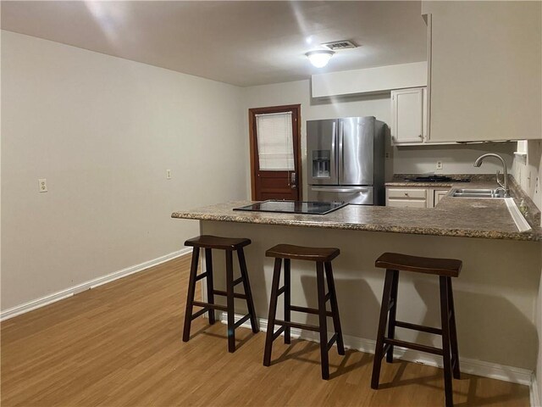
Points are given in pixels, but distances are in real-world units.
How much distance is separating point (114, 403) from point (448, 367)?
171cm

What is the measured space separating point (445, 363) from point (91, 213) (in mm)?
3409

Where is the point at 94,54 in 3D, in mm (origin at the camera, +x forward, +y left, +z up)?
(4031, 1724, 1451)

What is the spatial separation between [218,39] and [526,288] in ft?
9.92

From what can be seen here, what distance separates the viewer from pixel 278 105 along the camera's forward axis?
20.3 ft

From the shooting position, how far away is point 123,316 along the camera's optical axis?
3340 mm

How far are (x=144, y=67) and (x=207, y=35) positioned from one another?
4.58ft

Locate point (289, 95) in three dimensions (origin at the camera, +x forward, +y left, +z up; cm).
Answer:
(609, -27, 159)

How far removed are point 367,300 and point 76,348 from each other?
1.98 metres

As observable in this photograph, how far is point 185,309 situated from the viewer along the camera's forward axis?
126 inches

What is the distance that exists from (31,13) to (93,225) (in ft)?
6.43

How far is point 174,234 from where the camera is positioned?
515 centimetres

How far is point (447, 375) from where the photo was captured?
6.57ft

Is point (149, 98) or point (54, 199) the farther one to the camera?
point (149, 98)

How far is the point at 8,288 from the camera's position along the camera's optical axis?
338 centimetres

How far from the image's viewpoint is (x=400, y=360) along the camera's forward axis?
2514 mm

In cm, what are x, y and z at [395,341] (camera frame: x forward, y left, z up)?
(214, -64, -71)

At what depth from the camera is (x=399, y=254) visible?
91.6 inches

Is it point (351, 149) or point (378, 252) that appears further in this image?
point (351, 149)

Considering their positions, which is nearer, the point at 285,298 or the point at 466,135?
the point at 466,135

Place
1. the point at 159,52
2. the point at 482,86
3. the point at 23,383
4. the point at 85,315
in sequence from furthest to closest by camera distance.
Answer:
the point at 159,52, the point at 85,315, the point at 23,383, the point at 482,86

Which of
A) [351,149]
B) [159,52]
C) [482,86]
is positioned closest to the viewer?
[482,86]

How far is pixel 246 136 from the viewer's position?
6523mm
